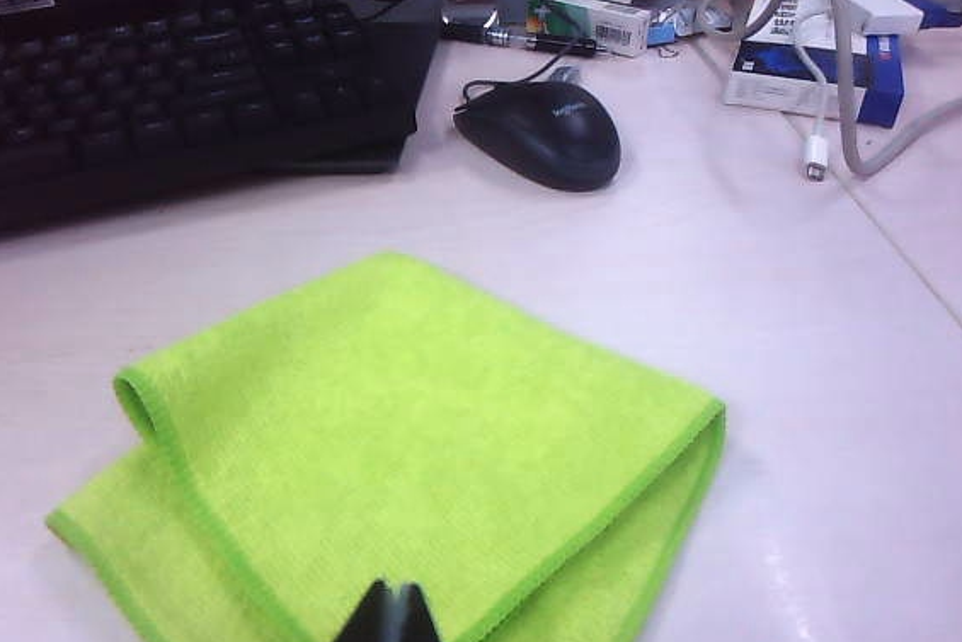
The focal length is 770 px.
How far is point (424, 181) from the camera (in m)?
0.414
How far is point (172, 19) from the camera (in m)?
0.454
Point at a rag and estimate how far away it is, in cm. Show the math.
Pixel: (407, 458)
Endpoints: (114, 389), (643, 628)
Span in the image = sqrt((643 - 114)^2 + (628 - 389)^2) = 580 px
Real span ≈ 17.5 cm
Depth = focal length * real span / span in the image = 770 * 17.5 / 580 = 23.2 cm
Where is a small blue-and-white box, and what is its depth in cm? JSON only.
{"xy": [816, 50], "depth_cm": 48.6}
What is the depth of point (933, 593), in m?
0.221
